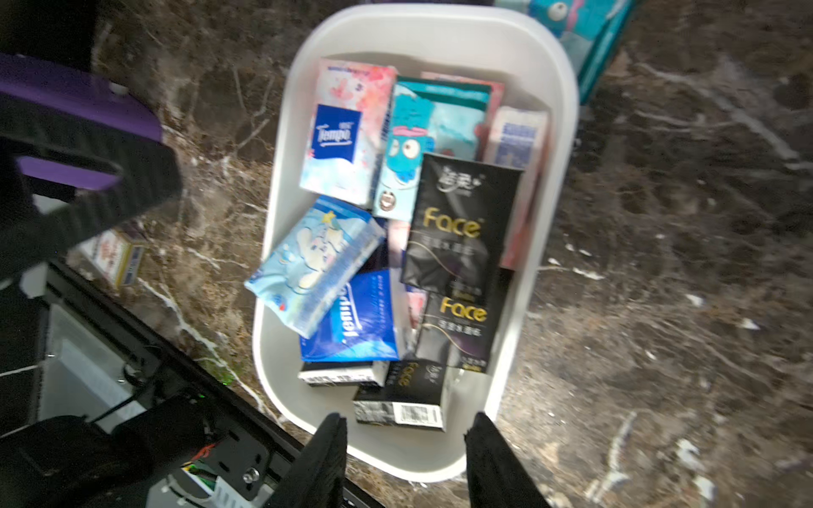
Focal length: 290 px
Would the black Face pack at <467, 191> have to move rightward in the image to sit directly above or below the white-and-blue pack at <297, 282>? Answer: no
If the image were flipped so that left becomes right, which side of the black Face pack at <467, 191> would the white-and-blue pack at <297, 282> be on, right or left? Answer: right
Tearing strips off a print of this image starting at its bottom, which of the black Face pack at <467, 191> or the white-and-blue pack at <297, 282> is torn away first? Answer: the white-and-blue pack
